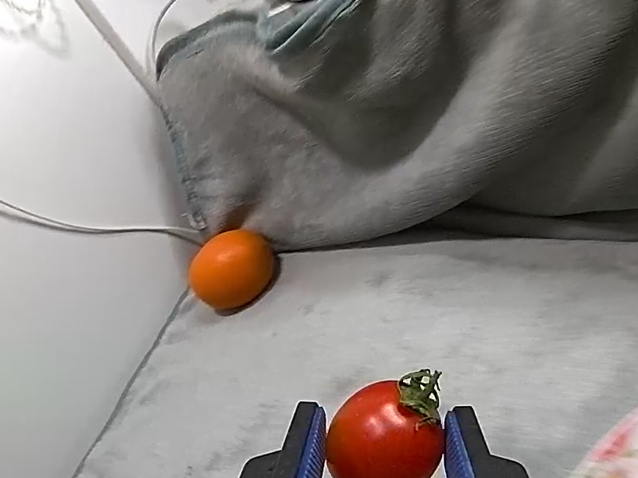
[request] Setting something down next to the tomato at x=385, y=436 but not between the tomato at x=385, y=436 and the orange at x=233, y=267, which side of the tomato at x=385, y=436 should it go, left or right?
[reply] Right.
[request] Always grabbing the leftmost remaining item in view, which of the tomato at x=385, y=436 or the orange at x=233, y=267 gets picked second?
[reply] The tomato.
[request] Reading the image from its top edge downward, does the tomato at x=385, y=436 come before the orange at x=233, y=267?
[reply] No.
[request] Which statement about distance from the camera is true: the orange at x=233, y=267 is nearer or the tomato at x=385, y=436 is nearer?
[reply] The tomato is nearer.
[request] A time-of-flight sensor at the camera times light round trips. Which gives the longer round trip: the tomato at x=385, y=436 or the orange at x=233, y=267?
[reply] The orange.
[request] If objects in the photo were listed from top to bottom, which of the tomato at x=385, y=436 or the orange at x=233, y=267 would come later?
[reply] The tomato.
